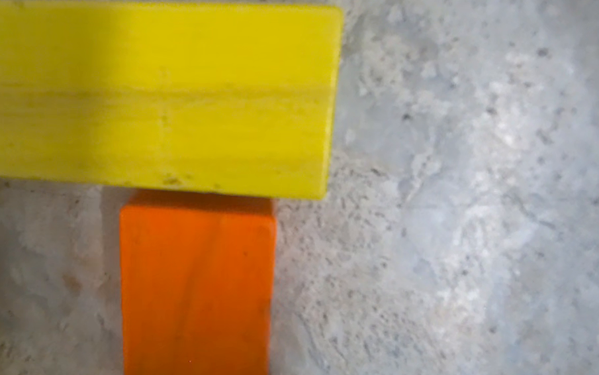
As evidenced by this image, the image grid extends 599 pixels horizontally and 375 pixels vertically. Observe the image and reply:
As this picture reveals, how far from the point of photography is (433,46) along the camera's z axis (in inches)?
3.27

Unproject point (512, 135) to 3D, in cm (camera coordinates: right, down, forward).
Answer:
(3.6, -0.9, 9.0)

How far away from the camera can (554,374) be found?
10.6 centimetres

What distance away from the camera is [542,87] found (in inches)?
3.45

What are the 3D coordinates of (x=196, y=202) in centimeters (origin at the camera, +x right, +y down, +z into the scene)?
(-1.9, 0.3, 7.8)

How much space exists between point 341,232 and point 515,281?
34mm

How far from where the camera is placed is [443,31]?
8.2 cm

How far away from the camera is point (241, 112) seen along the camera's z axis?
72mm

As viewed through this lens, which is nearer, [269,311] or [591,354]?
[269,311]

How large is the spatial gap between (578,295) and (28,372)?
116mm

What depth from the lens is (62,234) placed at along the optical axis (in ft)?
0.286

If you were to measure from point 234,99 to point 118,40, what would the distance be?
2.1 centimetres

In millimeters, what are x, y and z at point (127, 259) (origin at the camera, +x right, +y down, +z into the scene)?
(-31, 12, 77)

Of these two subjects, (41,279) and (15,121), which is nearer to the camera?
(15,121)

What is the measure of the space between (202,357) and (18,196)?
49mm

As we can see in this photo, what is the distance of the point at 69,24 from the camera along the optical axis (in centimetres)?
6.5

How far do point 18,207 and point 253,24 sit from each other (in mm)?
62

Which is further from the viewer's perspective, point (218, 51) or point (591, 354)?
point (591, 354)

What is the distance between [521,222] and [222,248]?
5.6 cm

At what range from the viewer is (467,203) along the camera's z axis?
9.3cm

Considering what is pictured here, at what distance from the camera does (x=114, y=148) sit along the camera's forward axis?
7.2cm
